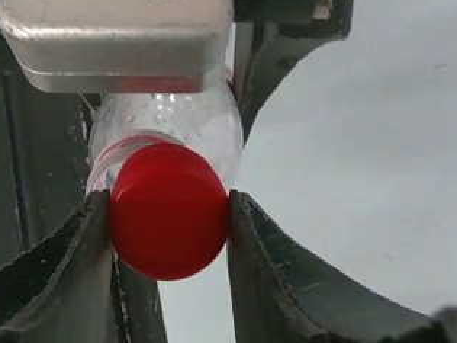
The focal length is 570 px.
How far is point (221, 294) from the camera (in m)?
0.403
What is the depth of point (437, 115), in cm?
40.9
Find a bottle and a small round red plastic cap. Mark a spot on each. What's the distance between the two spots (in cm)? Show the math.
Bottle: at (166, 151), depth ≈ 13.8 cm
Small round red plastic cap: at (170, 199), depth ≈ 13.2 cm
Gap in the image plane ≈ 1.1 cm
Depth gap = 13.8 − 13.2 = 0.6 cm
Distance = √(gap in the image plane² + depth gap²) = √(1.1² + 0.6²) = 1.3 cm
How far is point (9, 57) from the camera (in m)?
0.454
